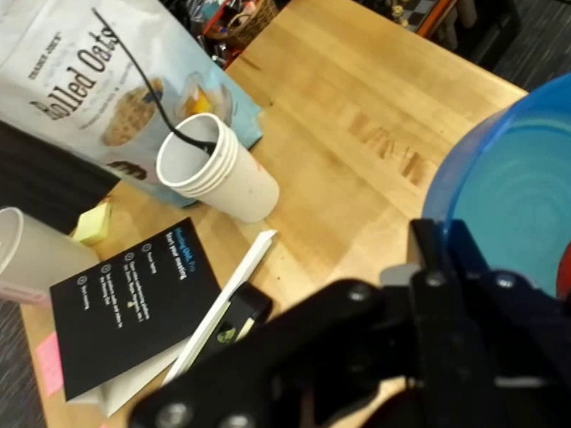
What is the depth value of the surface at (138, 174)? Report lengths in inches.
about 24.3 inches
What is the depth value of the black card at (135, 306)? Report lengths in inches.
about 24.9 inches
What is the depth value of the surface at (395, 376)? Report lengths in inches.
about 5.0 inches
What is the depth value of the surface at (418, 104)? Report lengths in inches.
about 20.7 inches
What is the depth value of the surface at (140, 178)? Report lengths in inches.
about 24.7 inches
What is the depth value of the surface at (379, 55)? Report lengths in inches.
about 23.2 inches
